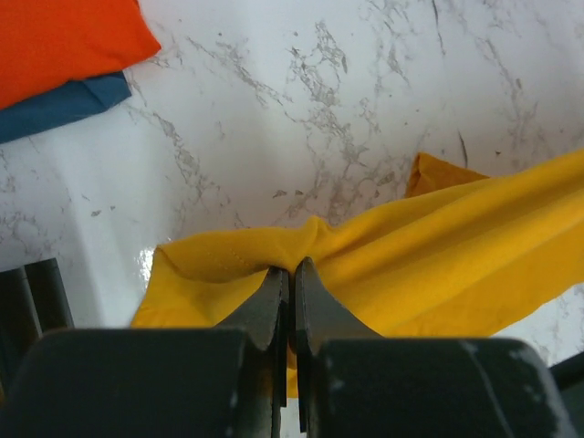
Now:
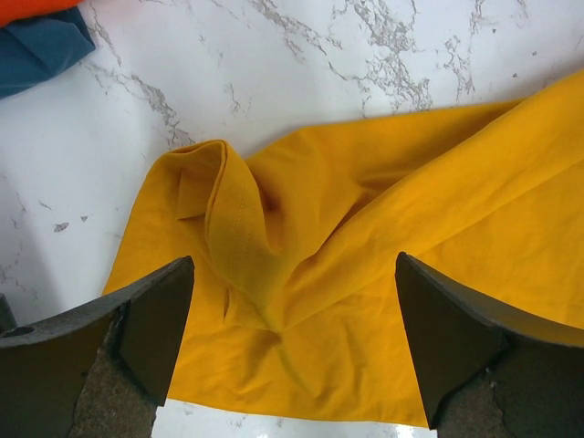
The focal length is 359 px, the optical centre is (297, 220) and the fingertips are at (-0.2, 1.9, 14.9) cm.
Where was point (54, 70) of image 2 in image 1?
[107, 107]
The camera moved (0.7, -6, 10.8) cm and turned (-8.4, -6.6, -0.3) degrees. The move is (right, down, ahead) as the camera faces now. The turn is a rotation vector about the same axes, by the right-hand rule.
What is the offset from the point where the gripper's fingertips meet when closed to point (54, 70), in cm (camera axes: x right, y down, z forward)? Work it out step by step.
Same point in image 1: (107, 107)
Lens distortion: small
Without the rotation = (107, 107) rotated by (8.4, 6.6, 0.3) degrees = (149, 53)
Parallax in x = 149 − 54 = 95 px
Pixels from centre = 149 − 297 = -148 px
Depth = (focal length × move right − pixels from centre × move ahead) ÷ parallax = (359 × 0.7 − (-148) × 10.8) ÷ 95 = (251.3 − (-1598.4)) ÷ 95 = 1849.7 ÷ 95 = 19.5 cm
Right of the camera ≈ -13.4 cm
Down from the camera ≈ -8.3 cm
Offset = (right, down, depth) − fingertips = (-13.4, -8.3, 19.5) − (-0.2, 1.9, 14.9) = (-13.2, -10.2, 4.6) cm
Is that point where the fingertips would close? no
